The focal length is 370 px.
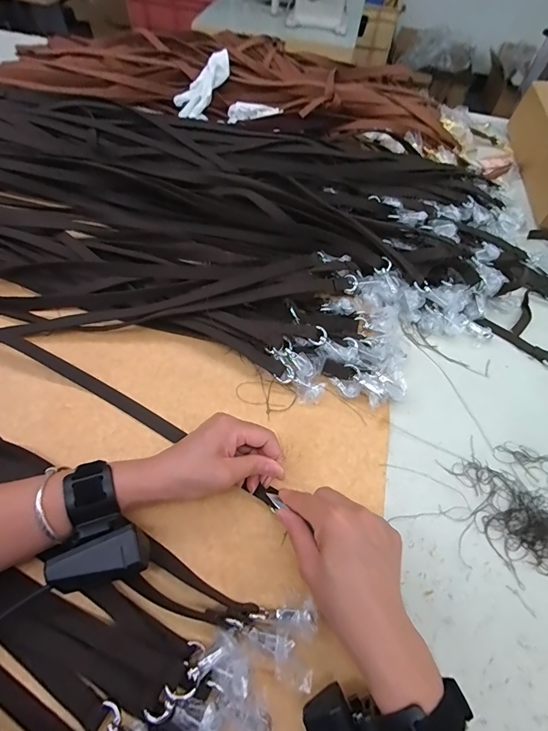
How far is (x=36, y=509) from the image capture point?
0.926 feet

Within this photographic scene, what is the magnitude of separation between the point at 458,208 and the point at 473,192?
0.131ft

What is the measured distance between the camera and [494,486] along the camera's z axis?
374 millimetres

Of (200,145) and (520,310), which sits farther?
(200,145)

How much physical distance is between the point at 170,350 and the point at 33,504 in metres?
0.21

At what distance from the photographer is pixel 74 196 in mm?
562

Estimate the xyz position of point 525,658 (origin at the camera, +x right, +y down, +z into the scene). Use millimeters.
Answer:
(204, 238, 297)

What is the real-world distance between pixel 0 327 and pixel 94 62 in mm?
684

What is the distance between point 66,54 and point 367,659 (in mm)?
1126

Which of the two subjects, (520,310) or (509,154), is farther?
(509,154)

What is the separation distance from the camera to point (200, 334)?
0.45 m

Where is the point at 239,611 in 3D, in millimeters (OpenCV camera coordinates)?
(-27, 193, 289)

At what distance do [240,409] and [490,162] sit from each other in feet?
2.36

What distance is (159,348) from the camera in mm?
438

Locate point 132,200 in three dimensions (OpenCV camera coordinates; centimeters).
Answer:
(-21.7, -25.3, 56.3)

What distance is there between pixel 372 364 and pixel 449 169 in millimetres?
415

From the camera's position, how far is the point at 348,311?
1.512 ft

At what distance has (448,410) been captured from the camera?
42.2 cm

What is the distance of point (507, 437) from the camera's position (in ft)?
1.33

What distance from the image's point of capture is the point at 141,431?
38.1cm

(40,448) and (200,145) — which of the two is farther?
(200,145)

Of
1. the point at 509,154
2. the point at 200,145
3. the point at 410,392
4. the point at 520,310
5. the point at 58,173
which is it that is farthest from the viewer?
the point at 509,154

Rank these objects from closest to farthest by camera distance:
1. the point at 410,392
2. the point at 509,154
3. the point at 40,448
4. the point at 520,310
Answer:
the point at 40,448 → the point at 410,392 → the point at 520,310 → the point at 509,154
